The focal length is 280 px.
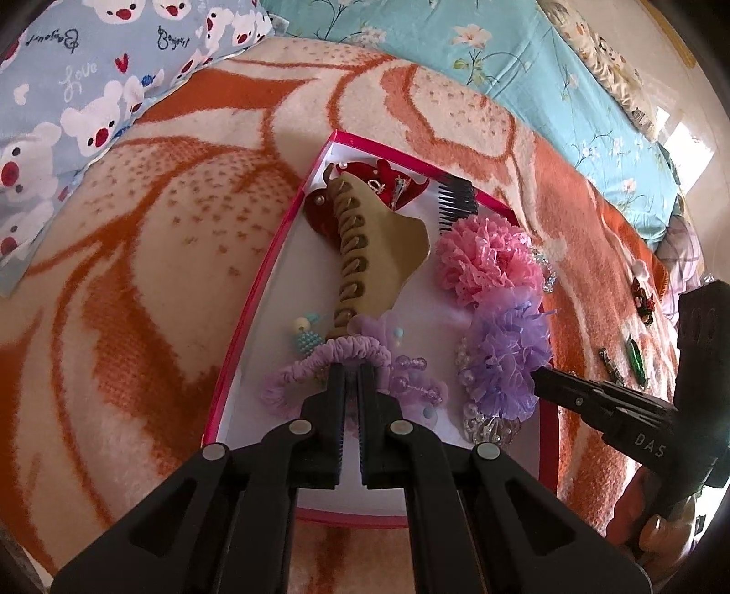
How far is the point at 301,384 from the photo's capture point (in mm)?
127

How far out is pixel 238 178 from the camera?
0.655 feet

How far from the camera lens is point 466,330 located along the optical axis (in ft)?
0.632

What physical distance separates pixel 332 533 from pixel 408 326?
13.1 centimetres

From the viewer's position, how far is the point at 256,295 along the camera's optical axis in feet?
0.436

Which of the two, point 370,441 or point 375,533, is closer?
point 370,441

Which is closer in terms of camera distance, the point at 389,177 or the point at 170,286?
the point at 170,286

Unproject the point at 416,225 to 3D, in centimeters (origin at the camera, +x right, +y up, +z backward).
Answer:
(4.1, 4.6, -16.8)

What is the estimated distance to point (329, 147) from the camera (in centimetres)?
23.1

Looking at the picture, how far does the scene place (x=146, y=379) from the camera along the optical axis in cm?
11.0

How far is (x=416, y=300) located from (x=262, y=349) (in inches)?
4.27

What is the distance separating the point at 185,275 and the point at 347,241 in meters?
0.102

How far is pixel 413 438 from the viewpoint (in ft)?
0.235

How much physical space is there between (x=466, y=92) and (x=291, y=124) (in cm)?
31.6

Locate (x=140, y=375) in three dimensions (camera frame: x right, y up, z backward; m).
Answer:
(-0.106, -0.038, -0.109)

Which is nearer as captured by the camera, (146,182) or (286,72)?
(146,182)

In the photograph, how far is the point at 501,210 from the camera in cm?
27.2

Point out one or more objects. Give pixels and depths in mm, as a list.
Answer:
- pink-rimmed box [267, 270]: 142 mm
- lilac scrunchie [315, 361]: 123 mm
- orange-and-cream blanket [137, 283]: 135 mm
